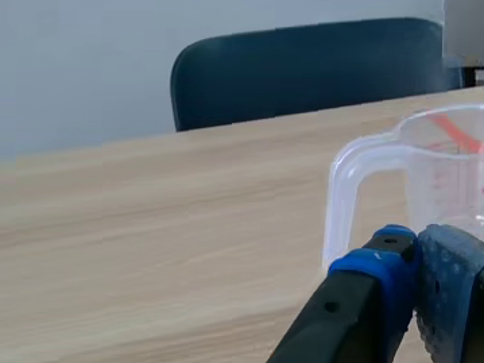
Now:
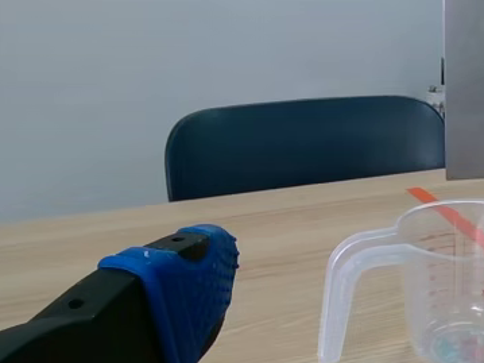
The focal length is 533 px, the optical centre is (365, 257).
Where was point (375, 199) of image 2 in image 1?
[383, 121]
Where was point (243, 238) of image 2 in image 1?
[250, 162]
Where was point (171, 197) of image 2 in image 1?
[179, 127]
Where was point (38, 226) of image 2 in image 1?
[49, 158]
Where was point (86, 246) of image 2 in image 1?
[97, 175]
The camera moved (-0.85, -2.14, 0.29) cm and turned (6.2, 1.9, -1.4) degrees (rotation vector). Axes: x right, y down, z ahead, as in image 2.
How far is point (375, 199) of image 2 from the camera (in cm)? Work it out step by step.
Same point in image 1: (383, 121)
Lens distortion: small
Corrected for the turn = (383, 121) rotated by (-6.2, -1.9, 1.4) degrees = (368, 181)
Disparity in y = 181 - 199 = -18 px
Pixels from centre = 181 - 257 = -76 px
Depth = (focal length * move down - pixels from centre * move ahead) / disparity = (533 * (-2.14) - (-76) * 0.29) / (-18) = (-1140.62 - (-22.04)) / (-18) = -1118.58 / (-18) = 62.1 cm
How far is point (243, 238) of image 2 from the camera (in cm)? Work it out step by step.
Same point in image 1: (250, 162)
Lens distortion: small
Corrected for the turn = (250, 162) rotated by (-6.2, -1.9, 1.4) degrees = (235, 217)
Disparity in y = 217 - 238 = -21 px
Pixels from centre = 217 - 257 = -40 px
Depth = (focal length * move down - pixels from centre * move ahead) / disparity = (533 * (-2.14) - (-40) * 0.29) / (-21) = (-1140.62 - (-11.6)) / (-21) = -1129.02 / (-21) = 53.8 cm
